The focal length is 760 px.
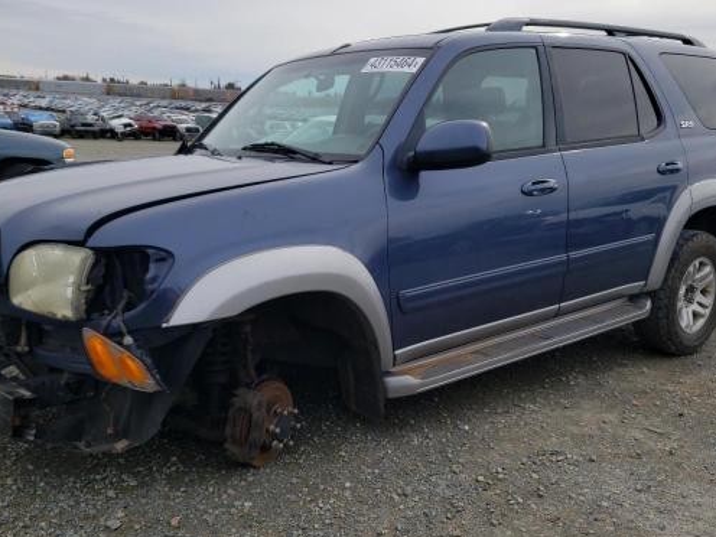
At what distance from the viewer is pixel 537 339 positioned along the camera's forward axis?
12.4 feet

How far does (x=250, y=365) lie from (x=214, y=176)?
0.77 metres

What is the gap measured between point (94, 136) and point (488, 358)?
3914cm

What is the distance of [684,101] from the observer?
182 inches

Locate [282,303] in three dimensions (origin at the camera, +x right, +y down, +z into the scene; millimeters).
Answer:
(-312, 146, 3117)

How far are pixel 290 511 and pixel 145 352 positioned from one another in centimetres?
83

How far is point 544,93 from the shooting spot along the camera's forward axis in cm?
387

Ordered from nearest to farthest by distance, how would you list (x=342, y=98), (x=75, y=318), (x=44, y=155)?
(x=75, y=318) < (x=342, y=98) < (x=44, y=155)

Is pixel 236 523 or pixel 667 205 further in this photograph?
pixel 667 205

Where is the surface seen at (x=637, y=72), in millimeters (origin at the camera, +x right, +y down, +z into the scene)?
(1628, -1140, 4438)

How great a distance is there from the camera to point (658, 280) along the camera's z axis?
448 cm

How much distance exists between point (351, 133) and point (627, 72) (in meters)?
1.94

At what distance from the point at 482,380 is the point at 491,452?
91 centimetres

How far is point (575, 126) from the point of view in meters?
3.96

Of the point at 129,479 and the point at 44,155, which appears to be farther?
the point at 44,155

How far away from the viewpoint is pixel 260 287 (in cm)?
270

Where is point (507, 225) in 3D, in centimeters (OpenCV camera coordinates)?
(69, -20, 350)

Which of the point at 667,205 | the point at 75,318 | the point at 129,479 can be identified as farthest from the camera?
the point at 667,205

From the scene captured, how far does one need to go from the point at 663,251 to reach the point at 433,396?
163 centimetres

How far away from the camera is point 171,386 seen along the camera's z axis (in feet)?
8.71

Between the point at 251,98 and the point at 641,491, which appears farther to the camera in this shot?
the point at 251,98

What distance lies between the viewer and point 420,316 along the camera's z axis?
328 cm

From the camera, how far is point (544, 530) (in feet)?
9.05
